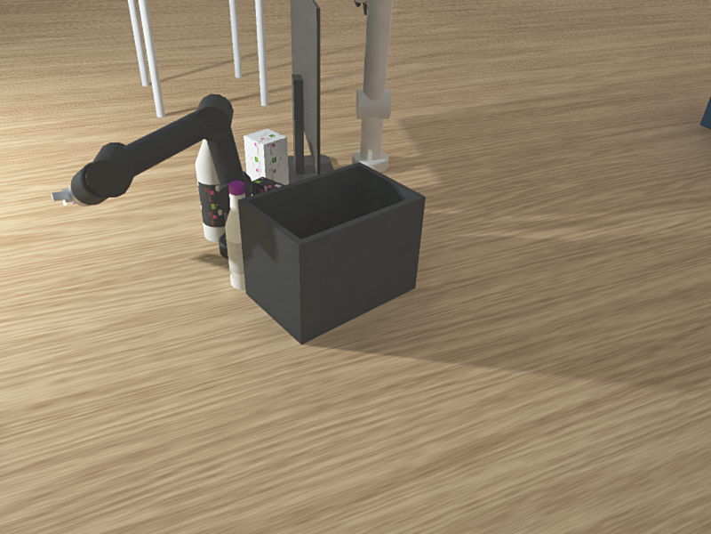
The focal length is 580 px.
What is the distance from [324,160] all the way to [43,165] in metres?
0.820

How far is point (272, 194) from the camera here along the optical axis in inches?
44.29

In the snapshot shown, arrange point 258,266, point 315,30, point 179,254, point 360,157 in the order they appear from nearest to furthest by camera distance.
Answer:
point 258,266, point 315,30, point 179,254, point 360,157

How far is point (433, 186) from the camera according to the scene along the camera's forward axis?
65.69 inches

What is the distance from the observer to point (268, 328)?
1.127 metres

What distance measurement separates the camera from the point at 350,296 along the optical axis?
3.682 feet

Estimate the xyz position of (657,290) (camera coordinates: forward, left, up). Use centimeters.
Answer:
(127.8, -66.3, -5.2)

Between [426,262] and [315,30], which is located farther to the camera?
[426,262]

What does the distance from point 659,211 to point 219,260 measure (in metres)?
1.175

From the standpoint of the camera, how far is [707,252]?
141.9cm

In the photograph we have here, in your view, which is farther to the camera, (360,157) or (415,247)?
(360,157)

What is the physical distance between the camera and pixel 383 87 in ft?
5.260

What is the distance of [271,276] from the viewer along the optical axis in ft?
3.582

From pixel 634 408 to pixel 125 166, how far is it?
96.3 centimetres

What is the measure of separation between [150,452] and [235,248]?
0.436m

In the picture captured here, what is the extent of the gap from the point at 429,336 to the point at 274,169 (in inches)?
23.43

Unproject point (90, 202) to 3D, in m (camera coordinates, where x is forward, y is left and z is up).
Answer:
(1.115, 0.508, 0.123)

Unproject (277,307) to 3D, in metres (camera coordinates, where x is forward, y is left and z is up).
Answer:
(1.117, 0.149, -0.078)

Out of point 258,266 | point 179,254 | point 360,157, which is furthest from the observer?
point 360,157

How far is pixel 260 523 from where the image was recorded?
0.791m

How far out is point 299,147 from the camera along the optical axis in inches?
64.34

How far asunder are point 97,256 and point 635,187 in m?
1.476
